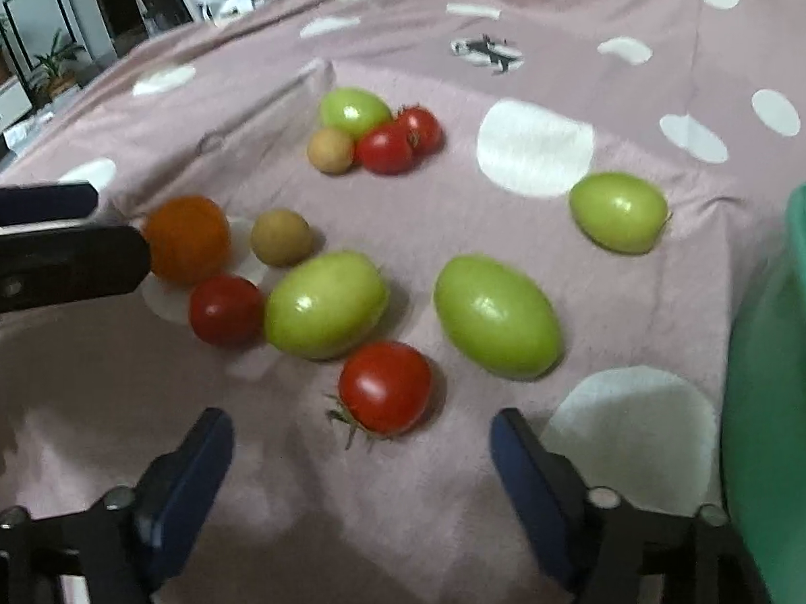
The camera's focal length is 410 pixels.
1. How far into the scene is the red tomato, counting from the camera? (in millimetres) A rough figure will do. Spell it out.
one hundred twenty-two millimetres
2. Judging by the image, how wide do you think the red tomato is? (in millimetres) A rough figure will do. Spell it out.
twenty-nine millimetres
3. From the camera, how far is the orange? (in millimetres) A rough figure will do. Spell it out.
one hundred sixty-seven millimetres
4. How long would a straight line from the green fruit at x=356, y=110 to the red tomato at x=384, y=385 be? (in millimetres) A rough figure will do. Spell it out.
one hundred sixty-nine millimetres
